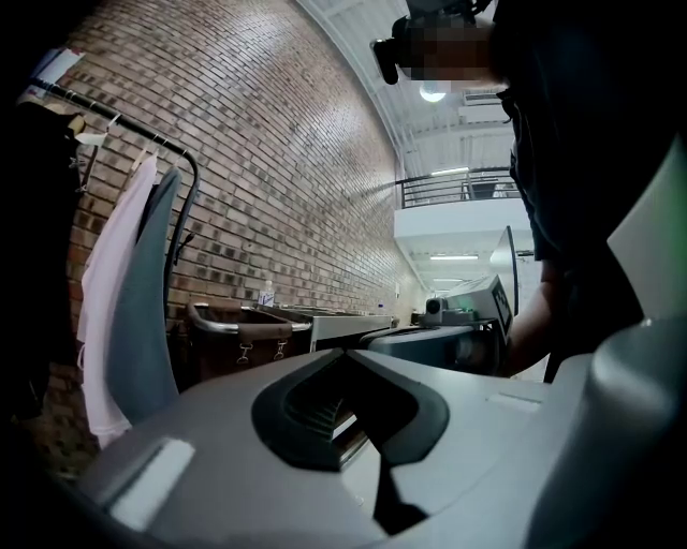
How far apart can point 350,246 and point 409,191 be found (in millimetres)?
2815

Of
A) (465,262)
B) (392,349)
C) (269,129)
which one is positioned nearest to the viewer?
(392,349)

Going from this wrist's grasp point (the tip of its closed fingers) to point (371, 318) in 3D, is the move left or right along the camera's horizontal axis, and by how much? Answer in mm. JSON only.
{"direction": "right", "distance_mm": 141}

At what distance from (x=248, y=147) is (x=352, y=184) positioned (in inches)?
48.52

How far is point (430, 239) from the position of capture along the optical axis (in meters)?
3.014

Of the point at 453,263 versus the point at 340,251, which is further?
the point at 453,263

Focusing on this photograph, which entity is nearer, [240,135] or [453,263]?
[240,135]

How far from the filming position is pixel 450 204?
2.661 metres

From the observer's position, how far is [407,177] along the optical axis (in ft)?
14.045

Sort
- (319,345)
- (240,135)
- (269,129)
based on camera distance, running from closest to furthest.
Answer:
1. (319,345)
2. (240,135)
3. (269,129)

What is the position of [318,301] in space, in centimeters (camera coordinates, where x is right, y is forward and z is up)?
(-19.8, 123.2, -23.7)

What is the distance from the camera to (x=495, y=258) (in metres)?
1.482

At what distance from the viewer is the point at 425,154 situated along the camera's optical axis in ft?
12.706

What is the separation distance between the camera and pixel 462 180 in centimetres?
276.5

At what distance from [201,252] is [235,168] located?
1.528 feet

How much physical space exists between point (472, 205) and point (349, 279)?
279.0 cm

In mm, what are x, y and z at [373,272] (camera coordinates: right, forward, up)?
(398, 2190, -21)

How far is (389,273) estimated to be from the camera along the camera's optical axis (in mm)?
2833

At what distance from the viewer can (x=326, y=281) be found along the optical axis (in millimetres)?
1328

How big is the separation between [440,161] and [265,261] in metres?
5.442

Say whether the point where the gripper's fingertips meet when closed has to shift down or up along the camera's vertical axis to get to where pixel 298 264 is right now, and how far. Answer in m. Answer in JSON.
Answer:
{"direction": "up", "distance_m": 0.101}

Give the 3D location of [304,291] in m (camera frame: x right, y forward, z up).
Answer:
(-0.276, 1.107, -0.138)

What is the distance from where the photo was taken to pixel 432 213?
2.823 meters

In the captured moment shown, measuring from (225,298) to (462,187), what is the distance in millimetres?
4204

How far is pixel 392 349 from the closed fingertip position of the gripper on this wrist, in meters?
0.034

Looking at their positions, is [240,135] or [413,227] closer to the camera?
[240,135]

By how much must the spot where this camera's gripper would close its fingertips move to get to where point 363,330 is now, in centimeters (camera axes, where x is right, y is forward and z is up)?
(8.7, 64.9, -23.7)
